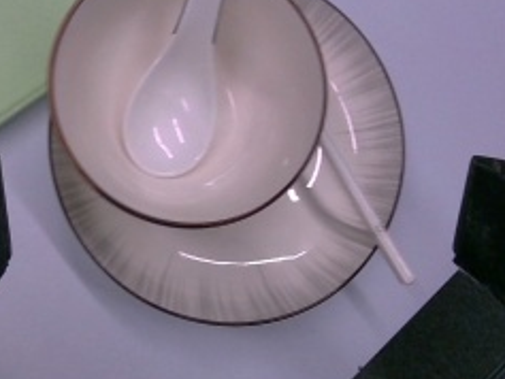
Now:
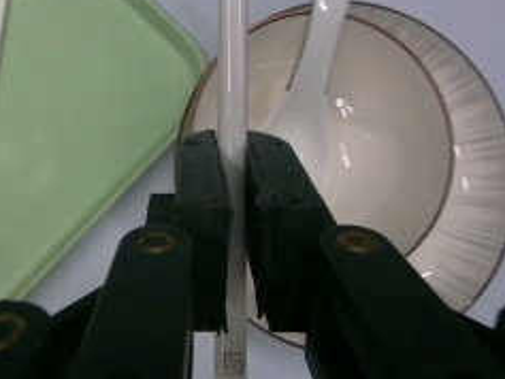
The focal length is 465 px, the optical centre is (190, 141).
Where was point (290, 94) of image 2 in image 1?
[177, 38]
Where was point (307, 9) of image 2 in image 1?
out of view
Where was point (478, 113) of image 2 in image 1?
[376, 101]
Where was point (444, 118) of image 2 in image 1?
[321, 76]
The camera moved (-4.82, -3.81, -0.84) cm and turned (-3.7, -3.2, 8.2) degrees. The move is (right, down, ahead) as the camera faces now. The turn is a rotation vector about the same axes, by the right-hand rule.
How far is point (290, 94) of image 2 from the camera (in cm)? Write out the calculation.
Same point in image 1: (177, 38)
Lens distortion: small
Corrected for the turn = (177, 38) rotated by (3.7, 3.2, -8.2) degrees = (186, 7)
Shift in x = 186 - 290 = -104 px
Pixels from centre = 186 - 190 = -4 px
Depth = (focal length × move right - pixels from centre × move ahead) / shift = (465 × (-4.82) - (-4) × (-0.84)) / (-104) = (-2241.3 - 3.36) / (-104) = -2244.66 / (-104) = 21.6 cm
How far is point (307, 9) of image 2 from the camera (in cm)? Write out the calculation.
Same point in image 1: out of view, so can't triangulate
Depth ≈ 19.9 cm
